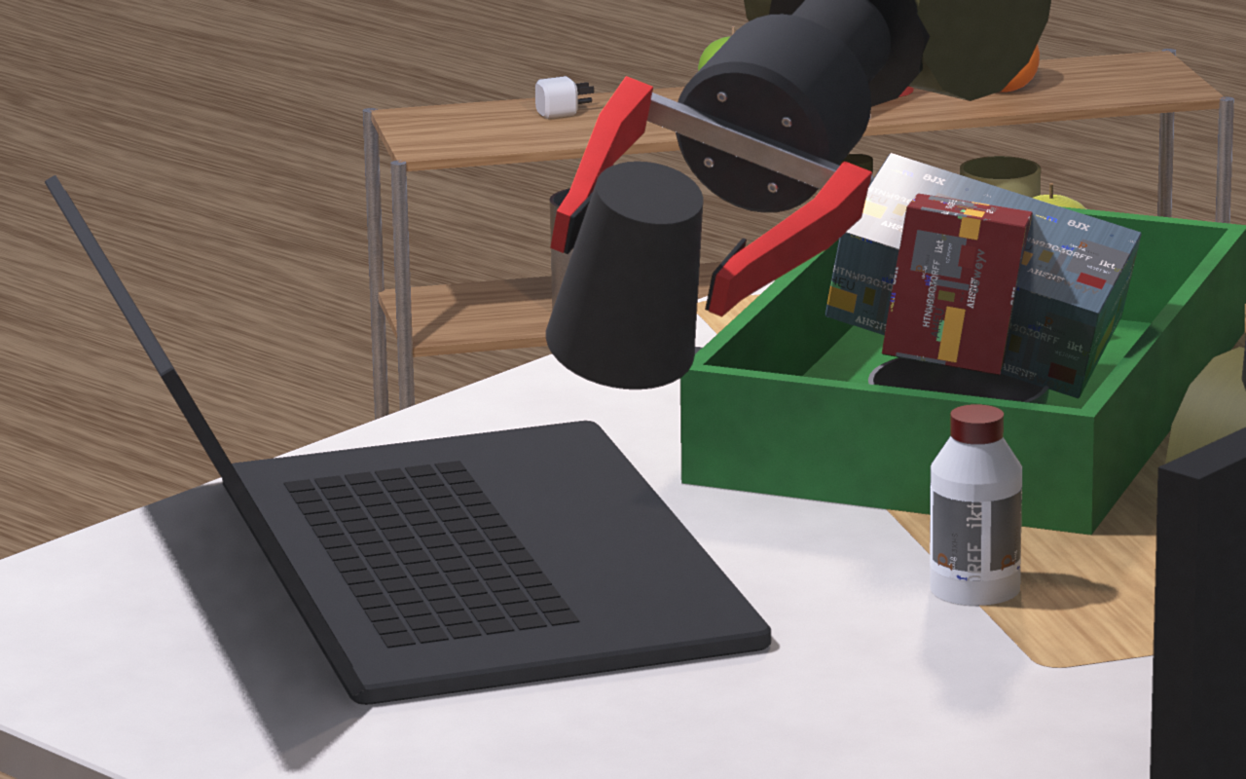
Could you estimate how far the cup at (632, 280) is from the camera?
[A] 3.32 m
[B] 1.97 m
[C] 5.58 m
B
How far away does the laptop at (470, 550) sit from the point where this was shot?
[A] 2.57 m
[B] 4.41 m
A
Depth check: which is nearer the camera, point (863, 118) or the bottle at (975, 511)?
[A] point (863, 118)
[B] the bottle at (975, 511)
A
the depth at the box at (956, 282)?
[A] 2.66 m
[B] 1.24 m
[C] 5.72 m
[D] 12.28 m
A
How far does point (725, 279) lie from the point of view of this shot?
[A] 1.30 m
[B] 1.99 m
B
am i right that point (869, 314) is further from camera than point (209, 87)
[A] No
[B] Yes
A
From the viewpoint of this shot, is point (425, 550) under 1.1 m away?
[A] Yes
[B] No
B
